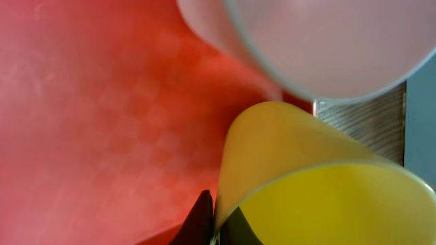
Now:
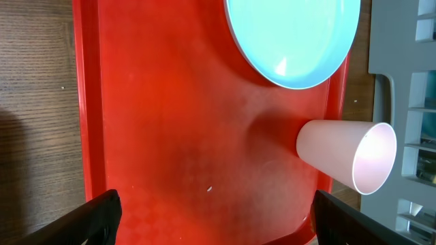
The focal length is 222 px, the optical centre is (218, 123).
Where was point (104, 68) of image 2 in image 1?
out of view
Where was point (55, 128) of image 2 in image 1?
out of view
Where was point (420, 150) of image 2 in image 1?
out of view
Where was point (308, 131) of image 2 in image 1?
out of view
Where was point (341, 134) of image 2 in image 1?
out of view
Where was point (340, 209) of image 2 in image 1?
on the gripper
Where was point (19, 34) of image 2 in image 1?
out of view
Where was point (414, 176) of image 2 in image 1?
out of view
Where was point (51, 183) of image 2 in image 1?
out of view
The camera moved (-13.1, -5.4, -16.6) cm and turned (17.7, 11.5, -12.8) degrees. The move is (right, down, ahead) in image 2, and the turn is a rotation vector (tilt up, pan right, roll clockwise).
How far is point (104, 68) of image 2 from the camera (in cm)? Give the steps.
In image 1: out of view, so can't triangulate
Estimated depth ≈ 17.8 cm
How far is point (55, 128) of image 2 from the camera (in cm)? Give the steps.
In image 1: out of view, so can't triangulate
Estimated depth ≈ 17.2 cm
